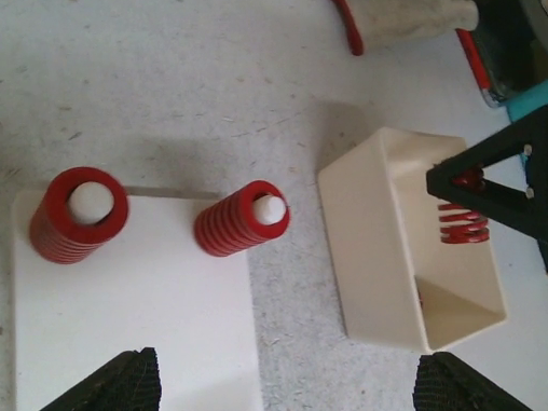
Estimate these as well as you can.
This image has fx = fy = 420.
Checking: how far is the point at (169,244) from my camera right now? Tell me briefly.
Looking through the camera, the point at (169,244) is about 22.9 cm away.
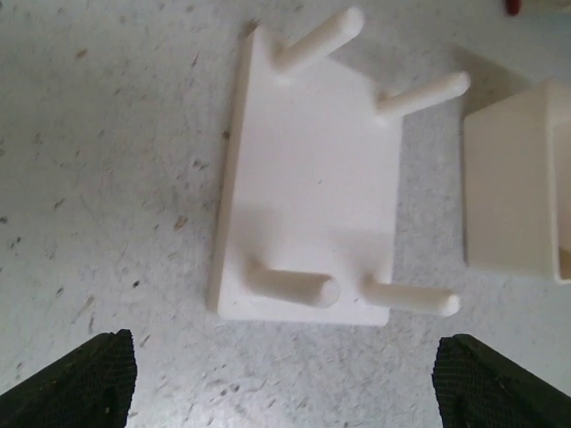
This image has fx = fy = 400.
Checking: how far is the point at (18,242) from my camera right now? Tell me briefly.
Looking through the camera, the point at (18,242) is about 16.7 cm away.
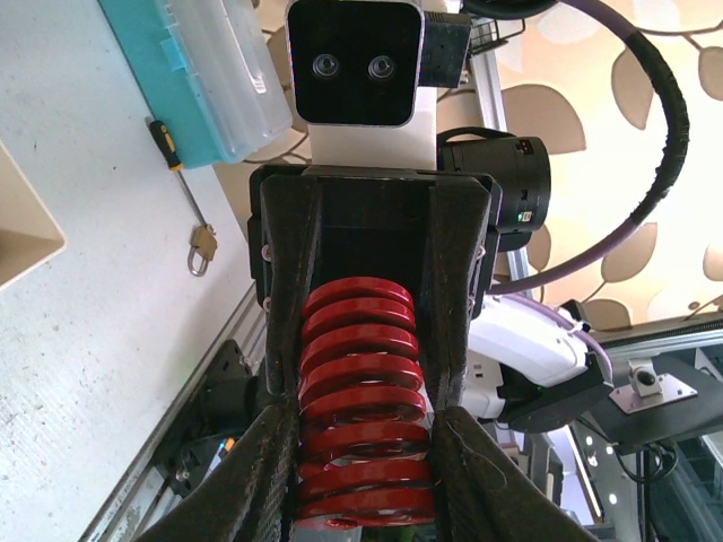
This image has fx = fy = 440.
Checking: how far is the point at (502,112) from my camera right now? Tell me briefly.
Looking through the camera, the point at (502,112) is about 60.5 cm away.
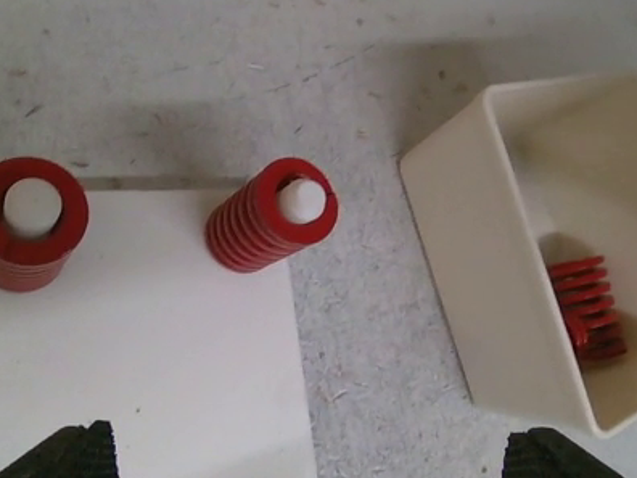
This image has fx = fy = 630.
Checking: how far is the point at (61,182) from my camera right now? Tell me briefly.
Looking through the camera, the point at (61,182) is about 16.7 cm away.
